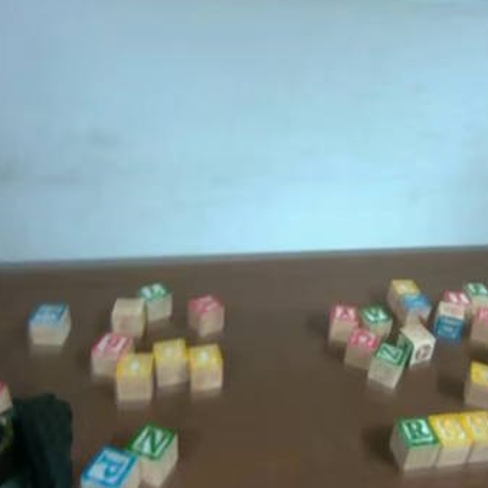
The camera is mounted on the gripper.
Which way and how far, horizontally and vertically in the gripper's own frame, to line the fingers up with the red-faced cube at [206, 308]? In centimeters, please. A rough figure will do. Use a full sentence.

The alignment correction needed for the red-faced cube at [206, 308] in the end effector's frame is 11 cm to the left and 22 cm down.

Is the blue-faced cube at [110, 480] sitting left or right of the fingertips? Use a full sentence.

From the hand's current position, the blue-faced cube at [110, 480] is to the left.

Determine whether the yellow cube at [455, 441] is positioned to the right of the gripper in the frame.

Yes.

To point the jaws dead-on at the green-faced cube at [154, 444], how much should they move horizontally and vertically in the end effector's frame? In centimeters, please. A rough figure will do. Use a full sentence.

The sideways and vertical offset from the gripper's axis to the green-faced cube at [154, 444] is 11 cm to the left and 22 cm down.

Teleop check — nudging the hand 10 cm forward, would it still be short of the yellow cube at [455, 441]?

Yes.

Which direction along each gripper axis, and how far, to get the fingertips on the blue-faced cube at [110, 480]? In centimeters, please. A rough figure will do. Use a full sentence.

In the gripper's frame, the offset from the fingertips to the blue-faced cube at [110, 480] is 14 cm to the left, 22 cm down and 16 cm forward.

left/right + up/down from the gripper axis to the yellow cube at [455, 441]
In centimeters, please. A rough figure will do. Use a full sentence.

Aligning the claw with the yellow cube at [455, 441] in the gripper's own frame takes 13 cm to the right and 25 cm down.

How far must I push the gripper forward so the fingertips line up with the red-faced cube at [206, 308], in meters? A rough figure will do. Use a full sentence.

Along the tool axis, the red-faced cube at [206, 308] sits beyond the tool tip by 0.37 m.

